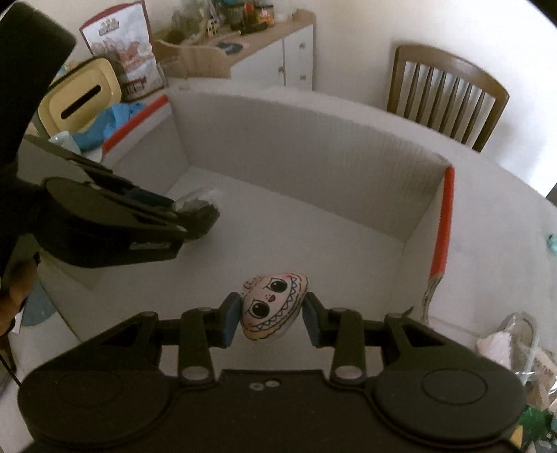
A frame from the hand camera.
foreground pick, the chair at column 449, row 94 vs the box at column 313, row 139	The box.
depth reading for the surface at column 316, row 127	18.9 cm.
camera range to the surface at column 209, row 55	43.2 cm.
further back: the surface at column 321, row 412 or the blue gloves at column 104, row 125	The blue gloves at column 104, row 125.
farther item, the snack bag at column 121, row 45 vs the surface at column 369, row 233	The snack bag at column 121, row 45.
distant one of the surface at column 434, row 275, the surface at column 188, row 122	The surface at column 188, row 122.
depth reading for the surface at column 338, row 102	37.6 cm.
